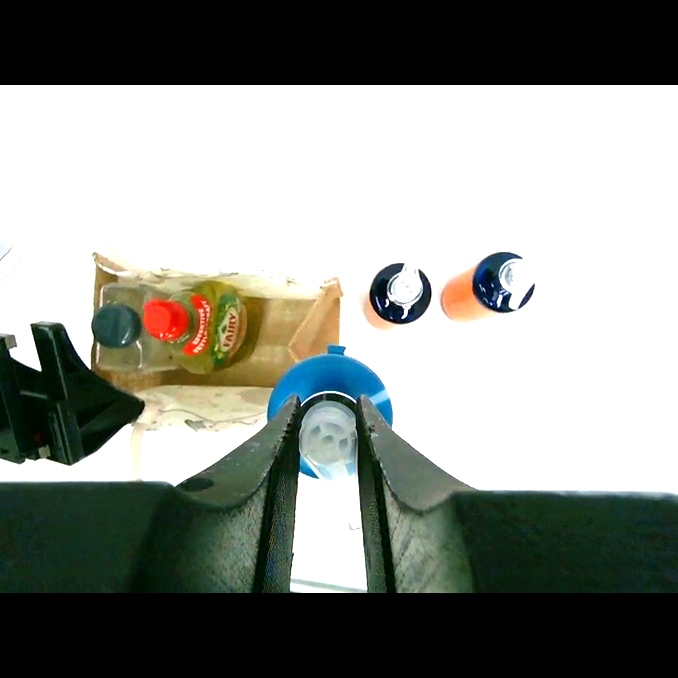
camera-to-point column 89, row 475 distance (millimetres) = 500
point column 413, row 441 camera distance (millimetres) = 497
